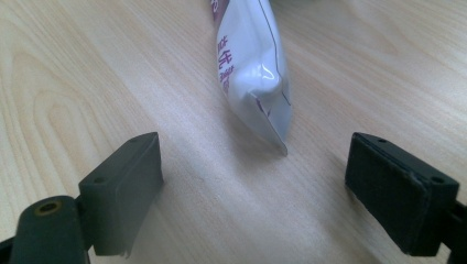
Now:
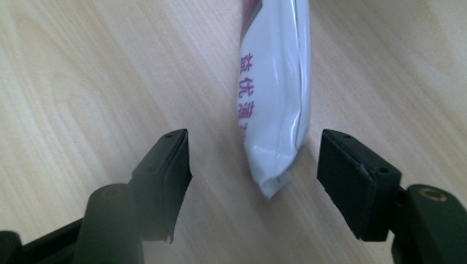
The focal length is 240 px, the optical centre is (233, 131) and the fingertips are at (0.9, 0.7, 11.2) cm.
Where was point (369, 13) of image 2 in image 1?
[317, 25]
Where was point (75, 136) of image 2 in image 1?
[48, 144]
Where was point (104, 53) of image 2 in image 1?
[92, 70]
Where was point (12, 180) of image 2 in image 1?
out of view
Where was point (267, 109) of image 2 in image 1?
[245, 59]
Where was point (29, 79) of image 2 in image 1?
[11, 97]
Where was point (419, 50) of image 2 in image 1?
[365, 43]
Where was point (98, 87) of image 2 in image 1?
[82, 96]
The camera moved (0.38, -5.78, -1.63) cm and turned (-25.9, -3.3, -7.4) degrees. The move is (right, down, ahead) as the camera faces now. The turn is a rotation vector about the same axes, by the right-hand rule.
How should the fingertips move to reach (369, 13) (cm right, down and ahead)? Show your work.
Match in image 1: (317, 25)
Lens distortion: small
Corrected for the turn = (317, 25) rotated by (25.9, 3.3, 7.4) degrees = (399, -138)
Parallax in y = -138 - 13 = -151 px
Pixels from centre = -138 - 131 = -269 px
Depth = (focal length × move down - pixels from centre × move ahead) / parallax = (240 × (-5.78) - (-269) × (-1.63)) / (-151) = (-1387.2 - 438.47) / (-151) = -1825.67 / (-151) = 12.1 cm
Right of the camera = (x - centre x) × depth / focal length = (369 - 233) × 12.1 / 240 = 6.9 cm
Down from the camera = (y - centre y) × depth / focal length = (13 - 131) × 12.1 / 240 = -5.9 cm
From the fingertips = (right, down, depth) - fingertips = (6.9, -5.9, 12.1) - (0.9, 0.7, 11.2) = (6.0, -6.6, 0.9) cm
Between the fingers? no
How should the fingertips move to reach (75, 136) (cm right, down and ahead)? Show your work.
Match in image 1: (48, 144)
Lens distortion: small
Corrected for the turn = (48, 144) rotated by (25.9, 3.3, 7.4) degrees = (59, 6)
Parallax in y = 6 - 136 = -130 px
Pixels from centre = 6 - 131 = -125 px
Depth = (focal length × move down - pixels from centre × move ahead) / parallax = (240 × (-5.78) - (-125) × (-1.63)) / (-130) = (-1387.2 - 203.75) / (-130) = -1590.95 / (-130) = 12.2 cm
Right of the camera = (x - centre x) × depth / focal length = (75 - 233) × 12.2 / 240 = -8.0 cm
Down from the camera = (y - centre y) × depth / focal length = (136 - 131) × 12.2 / 240 = 0.3 cm
From the fingertips = (right, down, depth) - fingertips = (-8.0, 0.3, 12.2) - (0.9, 0.7, 11.2) = (-8.9, -0.4, 1.0) cm
Between the fingers? no
